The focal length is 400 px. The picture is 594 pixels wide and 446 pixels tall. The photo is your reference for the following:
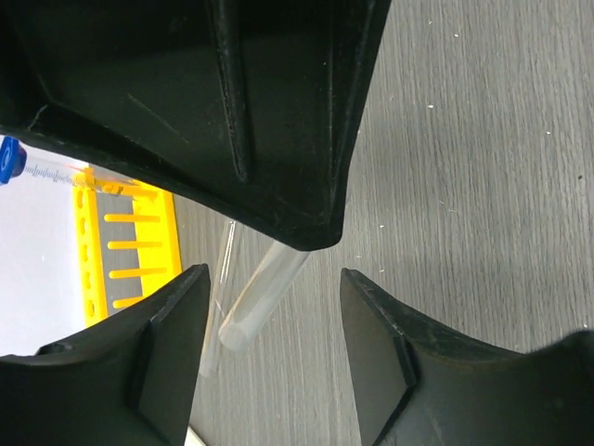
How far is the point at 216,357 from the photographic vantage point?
440 millimetres

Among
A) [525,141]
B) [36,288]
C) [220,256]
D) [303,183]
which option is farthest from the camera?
[36,288]

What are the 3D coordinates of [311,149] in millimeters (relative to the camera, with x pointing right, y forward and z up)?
(3, 89, 16)

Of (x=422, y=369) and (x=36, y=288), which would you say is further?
(x=36, y=288)

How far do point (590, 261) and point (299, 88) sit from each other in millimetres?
235

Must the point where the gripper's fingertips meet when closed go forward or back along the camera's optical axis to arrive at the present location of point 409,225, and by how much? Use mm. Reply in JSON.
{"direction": "forward", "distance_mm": 154}

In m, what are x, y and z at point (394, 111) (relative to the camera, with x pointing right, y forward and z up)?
(0.075, 0.312, 0.085)

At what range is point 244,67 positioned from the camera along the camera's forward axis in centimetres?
7.2

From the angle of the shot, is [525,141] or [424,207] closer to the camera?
[525,141]

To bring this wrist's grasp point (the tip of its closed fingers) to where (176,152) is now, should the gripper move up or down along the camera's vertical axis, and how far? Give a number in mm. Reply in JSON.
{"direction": "up", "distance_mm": 33}

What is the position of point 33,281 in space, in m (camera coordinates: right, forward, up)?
(-0.412, 0.604, -0.091)

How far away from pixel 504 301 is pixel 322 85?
0.778ft

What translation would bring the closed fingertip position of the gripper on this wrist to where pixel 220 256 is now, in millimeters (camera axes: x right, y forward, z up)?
(-75, 291, -19)

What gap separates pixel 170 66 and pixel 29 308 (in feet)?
2.22

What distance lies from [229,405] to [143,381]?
0.39 m

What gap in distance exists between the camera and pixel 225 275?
434mm

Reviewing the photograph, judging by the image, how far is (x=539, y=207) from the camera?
0.25m

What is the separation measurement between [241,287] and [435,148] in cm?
23.6

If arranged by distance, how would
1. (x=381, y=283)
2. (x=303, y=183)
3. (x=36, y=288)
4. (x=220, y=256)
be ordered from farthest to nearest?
(x=36, y=288) > (x=220, y=256) > (x=381, y=283) > (x=303, y=183)

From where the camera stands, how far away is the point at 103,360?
61 millimetres

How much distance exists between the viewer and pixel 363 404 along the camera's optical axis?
0.11m

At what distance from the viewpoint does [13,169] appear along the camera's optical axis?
36.7 cm

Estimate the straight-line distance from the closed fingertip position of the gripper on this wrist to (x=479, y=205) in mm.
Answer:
183

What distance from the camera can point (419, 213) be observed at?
29.9 centimetres

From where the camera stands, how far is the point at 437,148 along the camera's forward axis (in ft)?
0.95

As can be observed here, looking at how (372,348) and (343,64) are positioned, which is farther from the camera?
(372,348)

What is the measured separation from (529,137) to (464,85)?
0.06 meters
